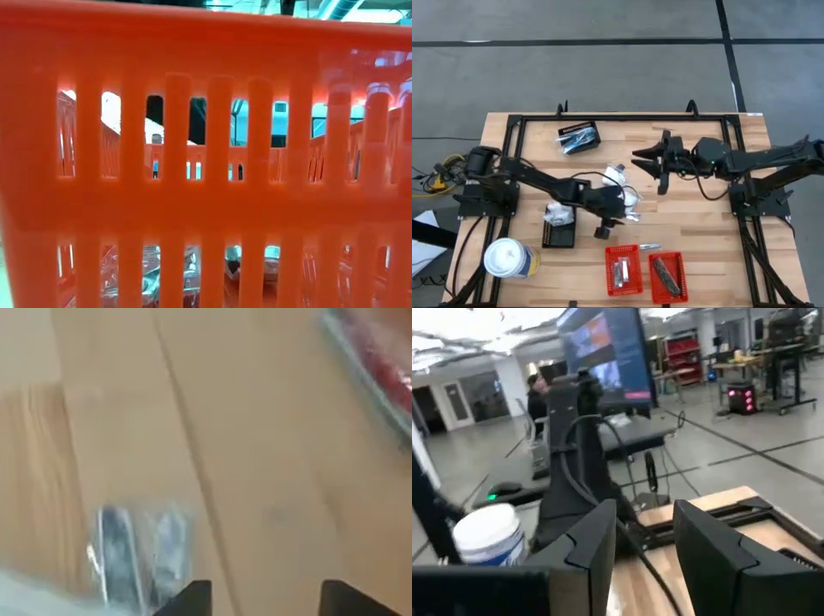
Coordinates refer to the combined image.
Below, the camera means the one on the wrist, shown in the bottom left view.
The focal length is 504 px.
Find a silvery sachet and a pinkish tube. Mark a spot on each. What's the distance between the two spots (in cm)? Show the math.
Silvery sachet: pixel (141, 552), depth ≈ 17.9 cm
Pinkish tube: pixel (383, 375), depth ≈ 20.3 cm
Difference across the image ≈ 11.7 cm
Depth difference = 20.3 − 17.9 = 2.4 cm
Straight-line distance = √(difference across the image² + depth difference²) = √(11.7² + 2.4²) = 11.9 cm
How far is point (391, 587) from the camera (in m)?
0.176
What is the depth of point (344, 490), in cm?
19.1
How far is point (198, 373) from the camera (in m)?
0.210
